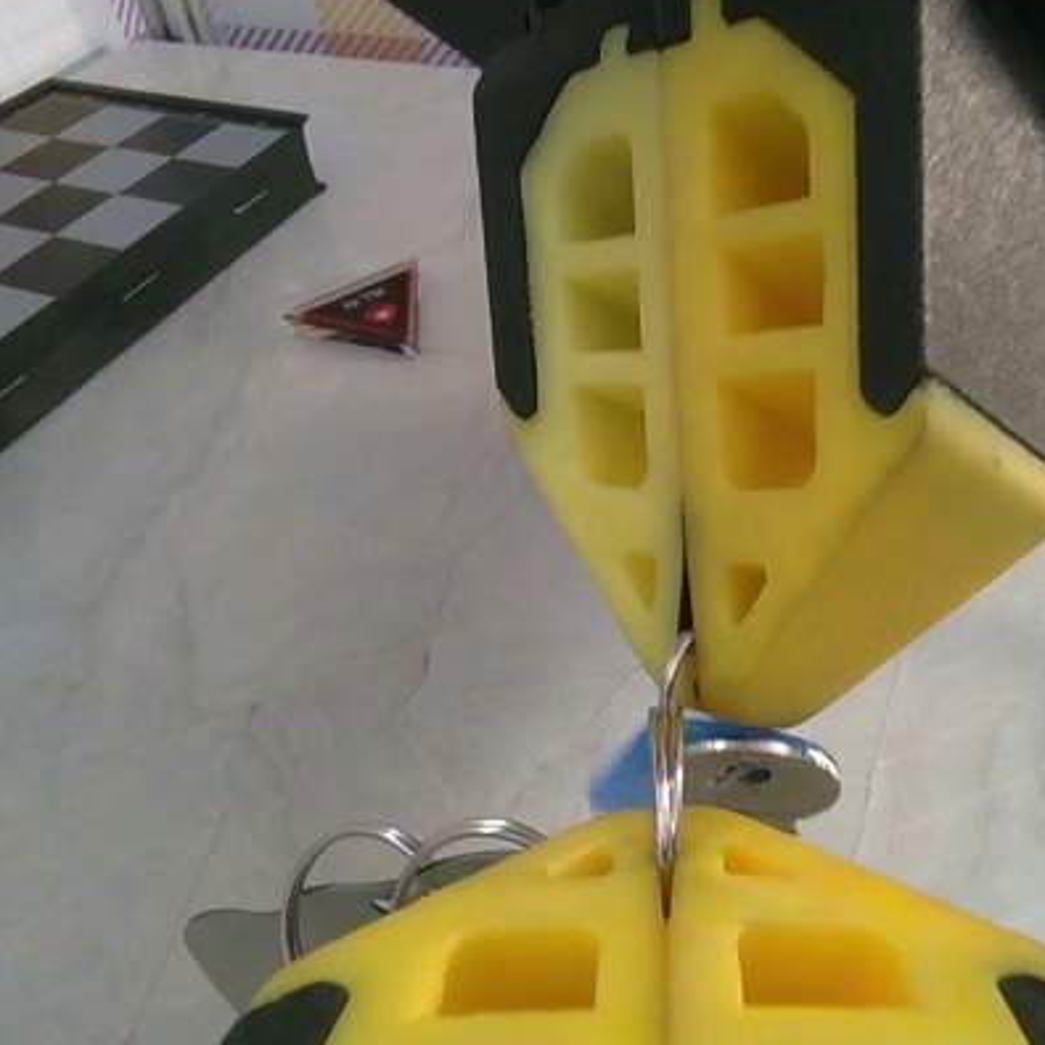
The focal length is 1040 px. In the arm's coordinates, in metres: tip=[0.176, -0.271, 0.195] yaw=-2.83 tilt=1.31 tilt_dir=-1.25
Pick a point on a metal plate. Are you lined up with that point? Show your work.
Metal plate: at (760, 768)
Spot straight below the gripper: (668, 870)
Gap right in the picture ~ 0.009 m
Gap up in the picture ~ 0.016 m
Picture right, in the arm's axes = (cos(yaw), sin(yaw)) = (cos(-2.83), sin(-2.83)) = (-0.952, -0.307)
Picture up, in the arm's axes = (-sin(yaw), cos(yaw)) = (0.307, -0.952)
Move = gap right * picture right + gap up * picture up = 0.009 * (-0.952, -0.307) + 0.016 * (0.307, -0.952) = (-0.004, -0.018) m
Target = tip + move = (0.176, -0.271) + (-0.004, -0.018) = (0.172, -0.289) m
Distance to move = sqrt((-0.004)**2 + (-0.018)**2) = 0.018 m
Lined up (within 0.02 m)? 0.018 < 0.02, so yes
